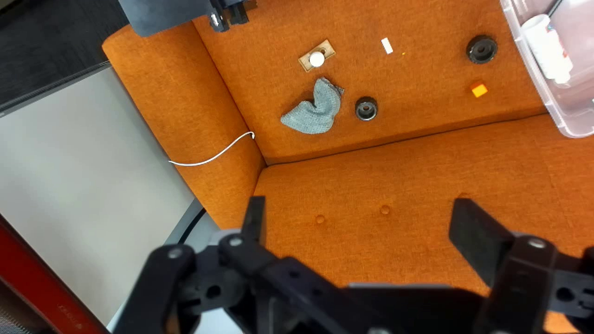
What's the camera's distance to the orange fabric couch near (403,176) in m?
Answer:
Around 0.889 meters.
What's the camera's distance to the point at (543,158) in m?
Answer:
Around 0.771 meters.
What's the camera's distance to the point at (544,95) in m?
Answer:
Around 0.727 meters.
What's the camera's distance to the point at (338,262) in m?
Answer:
Around 0.843 meters.
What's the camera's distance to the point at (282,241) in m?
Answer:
Around 0.929 meters.
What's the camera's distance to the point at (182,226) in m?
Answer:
Around 1.450 meters.
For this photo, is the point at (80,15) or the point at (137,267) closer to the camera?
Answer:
The point at (137,267), I think.
